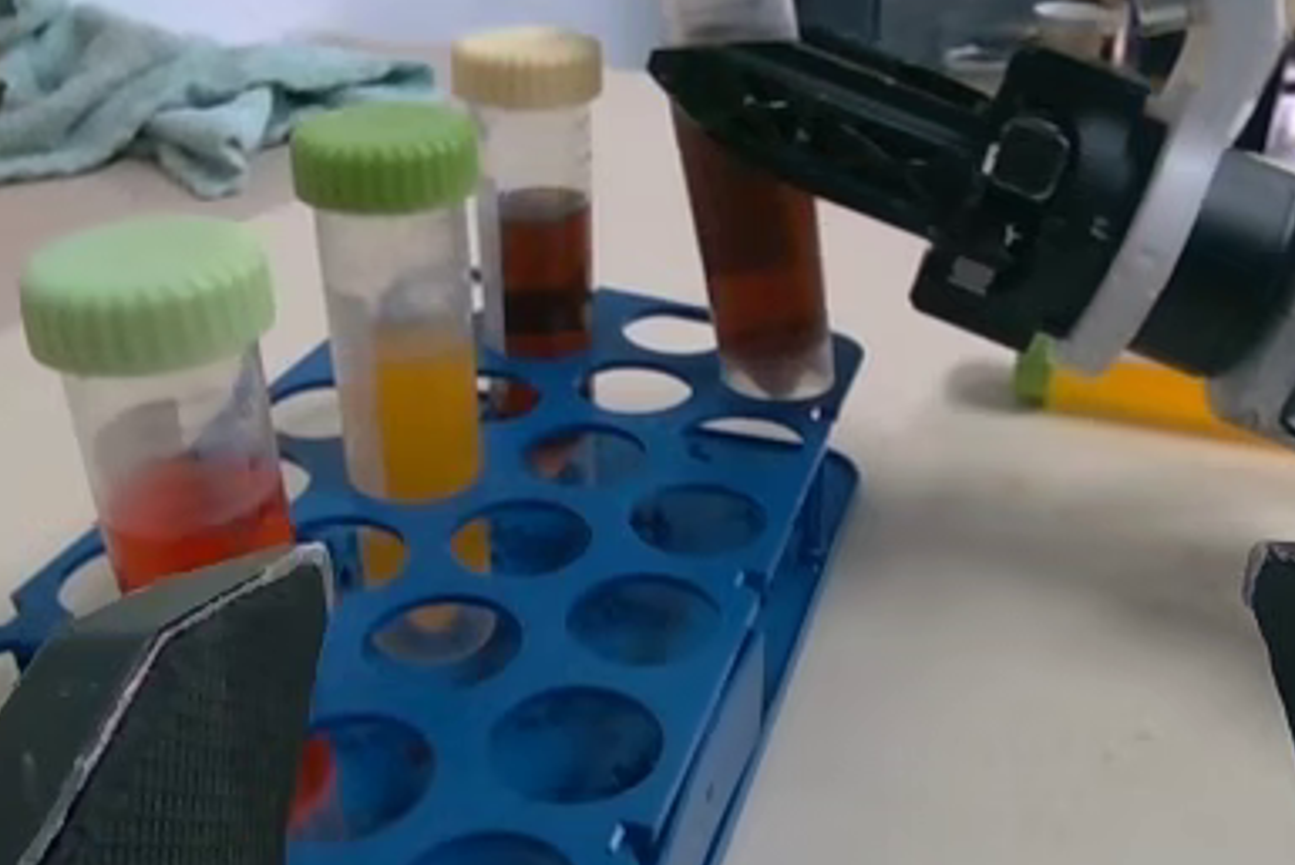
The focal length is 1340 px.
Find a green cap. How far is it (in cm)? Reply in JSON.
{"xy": [163, 294], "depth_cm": 18.0}
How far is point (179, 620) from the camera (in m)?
0.077
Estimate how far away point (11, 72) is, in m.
0.604
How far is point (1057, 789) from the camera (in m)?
0.263
